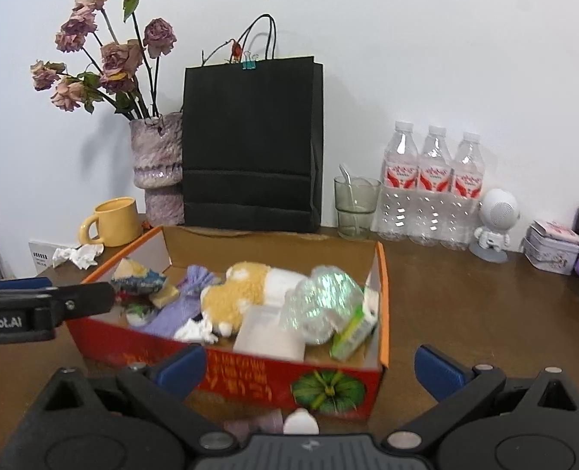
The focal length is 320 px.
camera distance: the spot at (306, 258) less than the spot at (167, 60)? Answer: yes
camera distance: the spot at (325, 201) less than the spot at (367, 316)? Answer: no
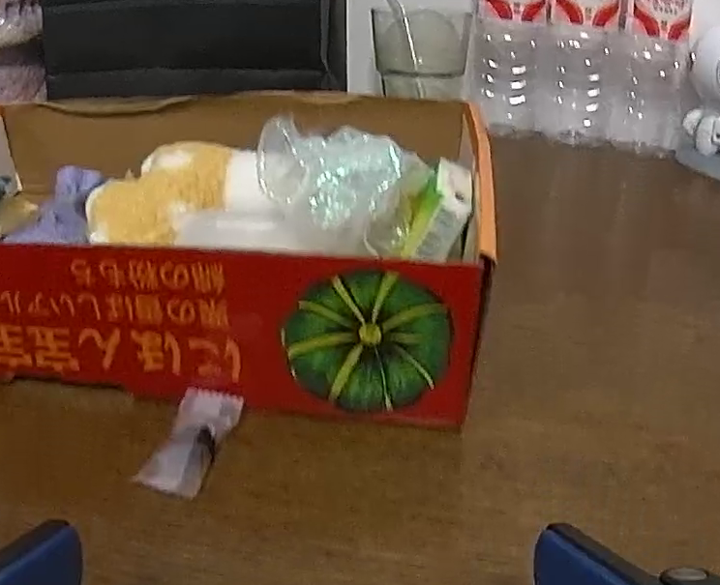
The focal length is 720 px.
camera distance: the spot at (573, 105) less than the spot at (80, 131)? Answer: no
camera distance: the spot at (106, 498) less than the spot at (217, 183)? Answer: yes
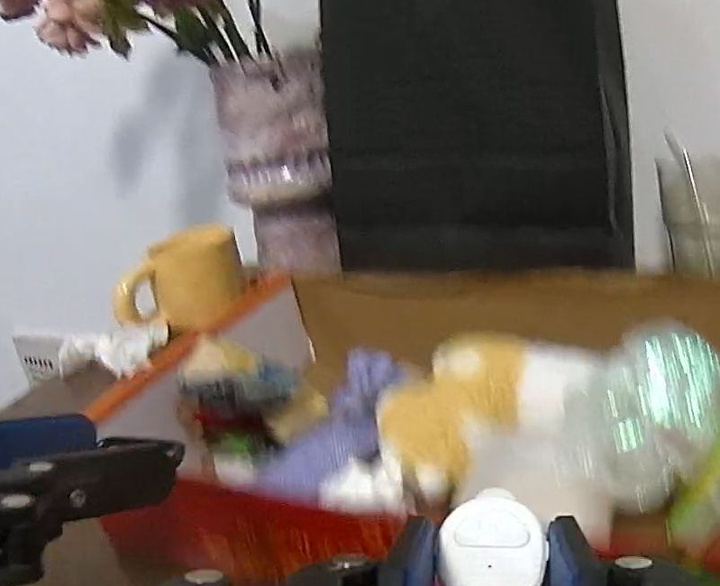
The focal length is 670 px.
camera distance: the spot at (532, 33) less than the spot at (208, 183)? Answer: yes
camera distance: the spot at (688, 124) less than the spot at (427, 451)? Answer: no
